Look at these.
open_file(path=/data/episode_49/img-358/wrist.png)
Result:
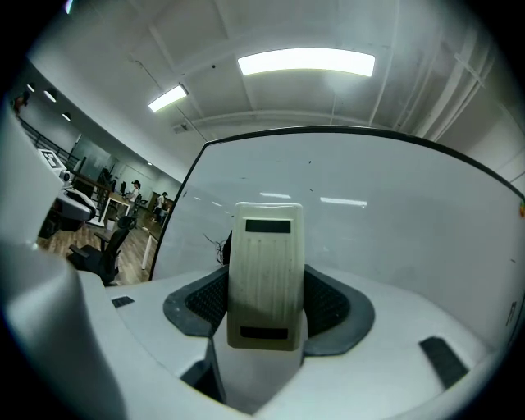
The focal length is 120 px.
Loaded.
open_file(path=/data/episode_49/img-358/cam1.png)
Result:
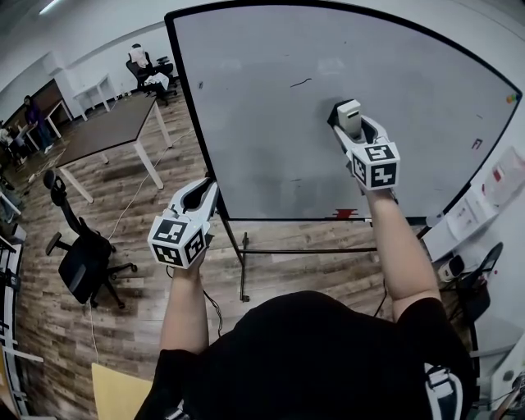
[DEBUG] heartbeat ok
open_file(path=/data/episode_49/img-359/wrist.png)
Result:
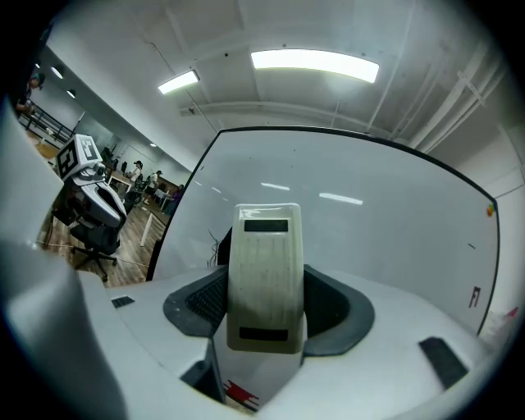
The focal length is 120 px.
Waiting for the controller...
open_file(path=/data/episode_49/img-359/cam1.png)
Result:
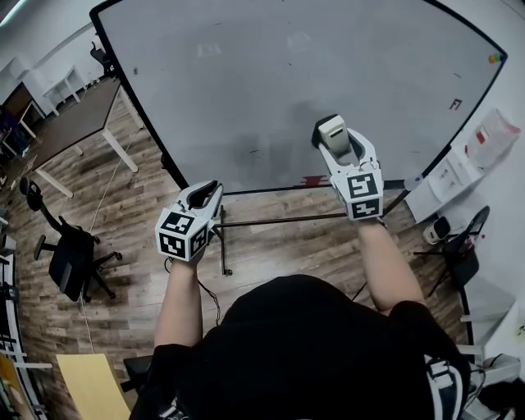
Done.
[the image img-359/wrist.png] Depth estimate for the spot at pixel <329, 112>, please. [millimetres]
roughly 1647 mm

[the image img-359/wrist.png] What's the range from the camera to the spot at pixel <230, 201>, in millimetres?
roughly 350 mm

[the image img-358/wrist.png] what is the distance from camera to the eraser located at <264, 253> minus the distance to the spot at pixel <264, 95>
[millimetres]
roughly -1706 mm

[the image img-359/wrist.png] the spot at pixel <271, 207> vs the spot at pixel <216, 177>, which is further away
the spot at pixel <216, 177>

